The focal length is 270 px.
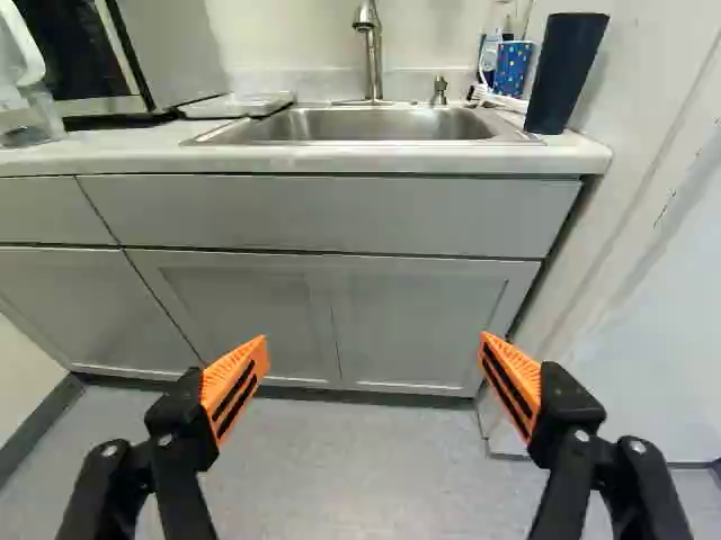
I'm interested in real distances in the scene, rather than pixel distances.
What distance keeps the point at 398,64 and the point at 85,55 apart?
77.9cm

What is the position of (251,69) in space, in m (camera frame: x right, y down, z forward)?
(-0.383, -0.683, 0.852)

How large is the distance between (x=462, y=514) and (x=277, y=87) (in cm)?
138.4

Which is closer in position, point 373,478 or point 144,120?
point 144,120

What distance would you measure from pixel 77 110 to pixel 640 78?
1084 millimetres

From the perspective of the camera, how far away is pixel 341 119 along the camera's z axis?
2.649ft

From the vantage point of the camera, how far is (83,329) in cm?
82.2

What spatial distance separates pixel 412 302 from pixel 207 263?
48.3 cm

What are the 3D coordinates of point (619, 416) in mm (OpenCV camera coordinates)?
(547, 300, 578)

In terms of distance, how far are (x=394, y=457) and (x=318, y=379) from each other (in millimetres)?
338

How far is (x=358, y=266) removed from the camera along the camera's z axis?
1.925 ft

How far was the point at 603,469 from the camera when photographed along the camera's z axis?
0.327 feet

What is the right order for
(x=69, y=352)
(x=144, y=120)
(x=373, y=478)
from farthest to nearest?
(x=69, y=352), (x=373, y=478), (x=144, y=120)

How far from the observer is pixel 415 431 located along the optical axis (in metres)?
0.865

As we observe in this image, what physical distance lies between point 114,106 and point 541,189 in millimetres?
901

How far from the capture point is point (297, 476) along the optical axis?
30.24 inches

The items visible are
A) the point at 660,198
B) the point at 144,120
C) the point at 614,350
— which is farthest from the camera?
the point at 144,120

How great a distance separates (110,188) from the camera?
49.7cm

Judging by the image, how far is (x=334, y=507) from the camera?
714 millimetres

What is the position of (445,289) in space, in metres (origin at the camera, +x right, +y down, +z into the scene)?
(0.173, 0.021, 0.623)

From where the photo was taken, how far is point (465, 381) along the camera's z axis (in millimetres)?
844

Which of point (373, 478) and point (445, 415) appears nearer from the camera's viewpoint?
point (373, 478)

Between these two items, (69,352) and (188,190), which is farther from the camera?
(69,352)
